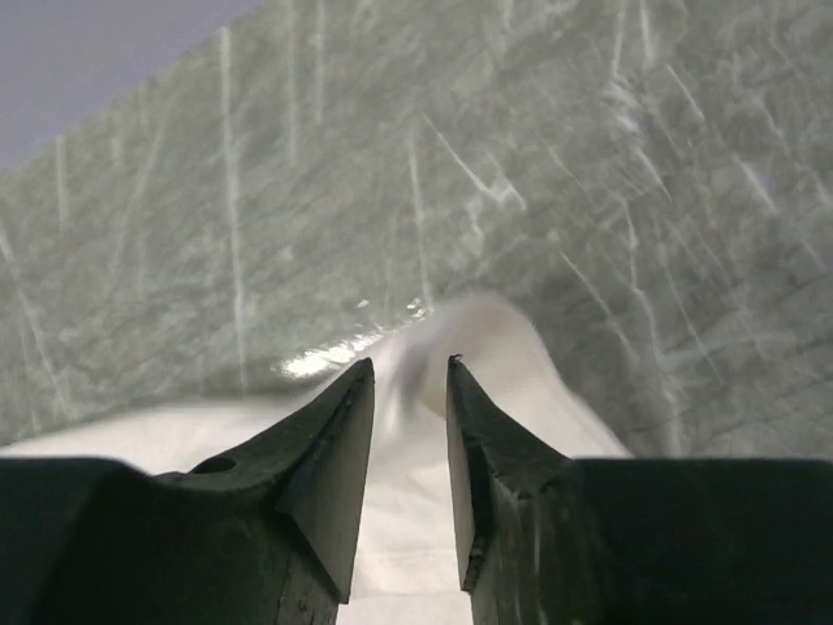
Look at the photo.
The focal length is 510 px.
the cloth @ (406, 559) from gripper fingertips (m)	0.15
